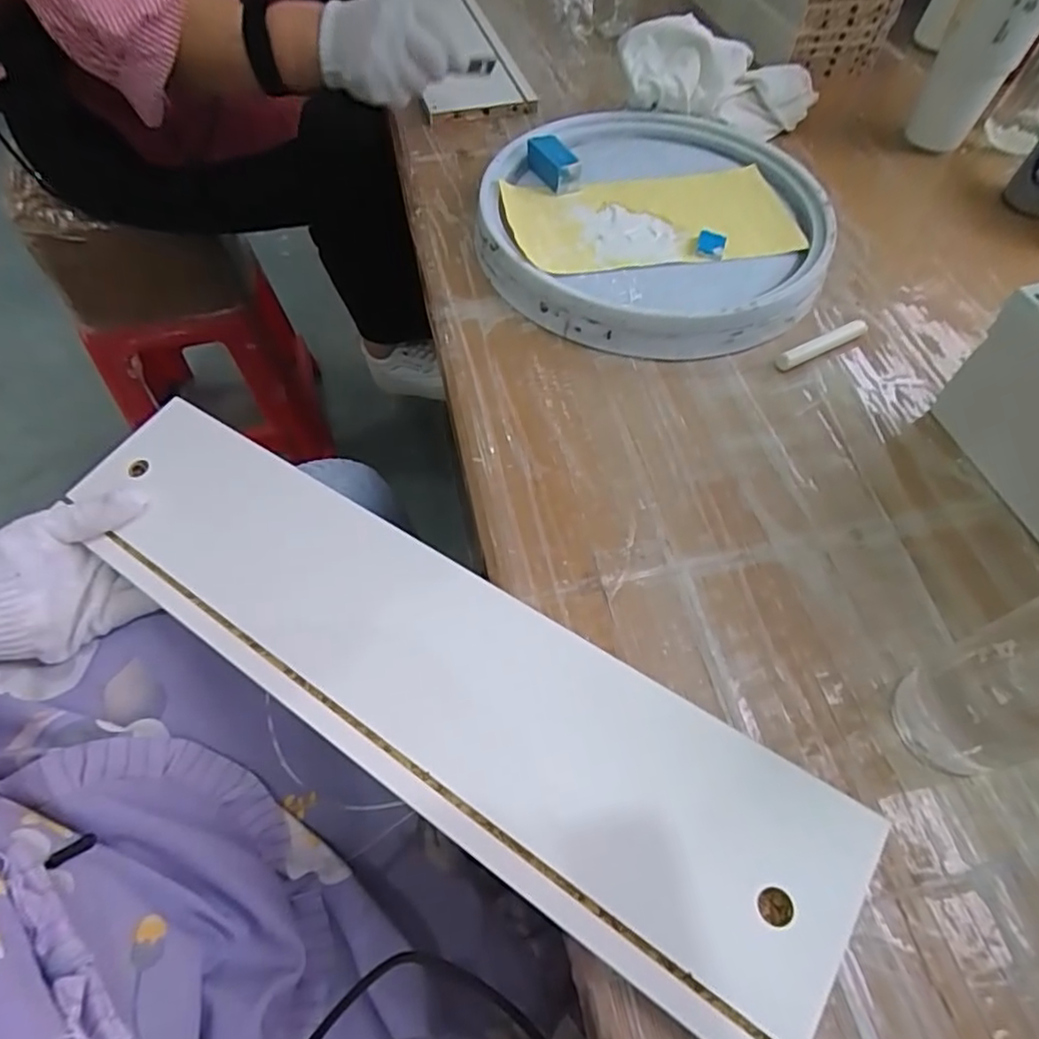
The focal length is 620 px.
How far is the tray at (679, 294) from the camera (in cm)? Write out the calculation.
Edge pixels: (475, 233), (838, 233)
Real span: about 32.6 cm
Span in pixels = 838 - 475 = 363 px
Depth = focal length * real span / span in pixels = 620 * 32.6 / 363 = 55.7 cm
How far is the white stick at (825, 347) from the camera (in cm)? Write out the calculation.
Edge pixels: (775, 366), (866, 324)
Real span: about 7.8 cm
Span in pixels = sqrt((866 - 775)^2 + (366 - 324)^2) = 100 px
Depth = focal length * real span / span in pixels = 620 * 7.8 / 100 = 48.4 cm
